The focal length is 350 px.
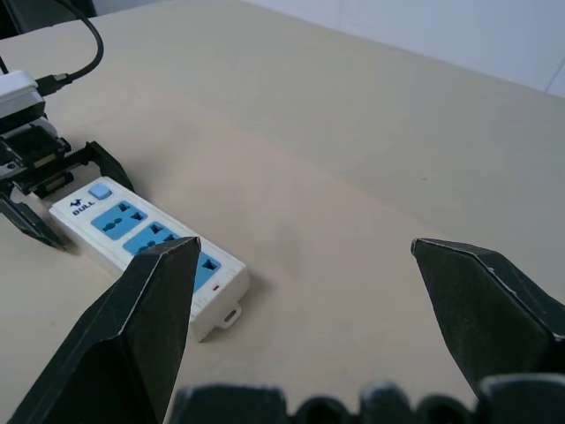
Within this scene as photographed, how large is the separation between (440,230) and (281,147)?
193 millimetres

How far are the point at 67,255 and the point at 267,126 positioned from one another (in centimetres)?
26.1

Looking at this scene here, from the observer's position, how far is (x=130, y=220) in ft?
0.905

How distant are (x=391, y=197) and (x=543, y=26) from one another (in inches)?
14.72

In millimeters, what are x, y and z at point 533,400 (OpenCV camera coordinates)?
(34, 26, 47)

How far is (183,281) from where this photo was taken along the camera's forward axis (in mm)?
90

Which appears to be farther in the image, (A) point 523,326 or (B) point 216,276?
(B) point 216,276

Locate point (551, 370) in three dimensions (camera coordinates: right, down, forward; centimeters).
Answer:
(4.8, 2.8, 6.1)

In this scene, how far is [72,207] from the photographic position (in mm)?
284

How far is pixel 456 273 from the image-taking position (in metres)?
0.081

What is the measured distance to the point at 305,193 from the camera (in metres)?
0.349

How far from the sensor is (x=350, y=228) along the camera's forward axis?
0.317 meters

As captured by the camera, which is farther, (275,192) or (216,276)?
(275,192)

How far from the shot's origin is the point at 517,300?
6.3 centimetres

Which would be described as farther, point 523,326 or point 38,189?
point 38,189

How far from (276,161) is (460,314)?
318 mm

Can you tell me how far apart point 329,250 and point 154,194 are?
0.177 metres

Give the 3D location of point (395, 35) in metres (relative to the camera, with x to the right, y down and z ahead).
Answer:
(0.206, -0.310, 0.609)

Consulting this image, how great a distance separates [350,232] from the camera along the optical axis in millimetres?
313

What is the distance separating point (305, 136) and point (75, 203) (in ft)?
0.838

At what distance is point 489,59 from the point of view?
1.761 feet

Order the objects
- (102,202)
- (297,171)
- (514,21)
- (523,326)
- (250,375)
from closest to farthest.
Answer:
(523,326), (250,375), (102,202), (297,171), (514,21)

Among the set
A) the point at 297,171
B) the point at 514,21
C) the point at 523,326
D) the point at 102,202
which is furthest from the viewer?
the point at 514,21
